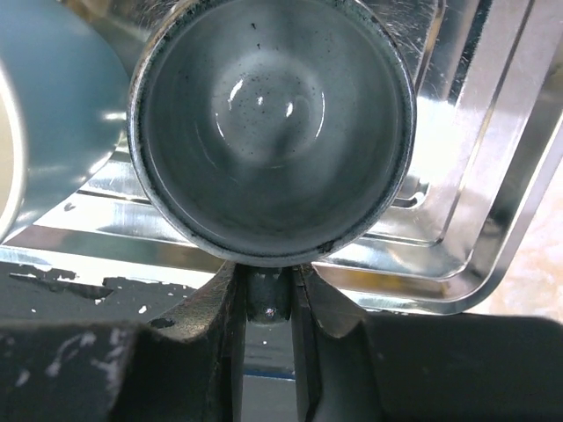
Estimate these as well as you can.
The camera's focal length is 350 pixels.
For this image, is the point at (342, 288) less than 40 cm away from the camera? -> yes
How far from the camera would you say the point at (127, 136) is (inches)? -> Close to 3.7 in.
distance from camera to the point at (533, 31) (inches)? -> Depth: 6.7 in.
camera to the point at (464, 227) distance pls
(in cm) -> It's roughly 20.6 cm from the lens.
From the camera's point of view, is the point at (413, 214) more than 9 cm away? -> yes
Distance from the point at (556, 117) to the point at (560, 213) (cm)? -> That's roughly 6.3 cm.
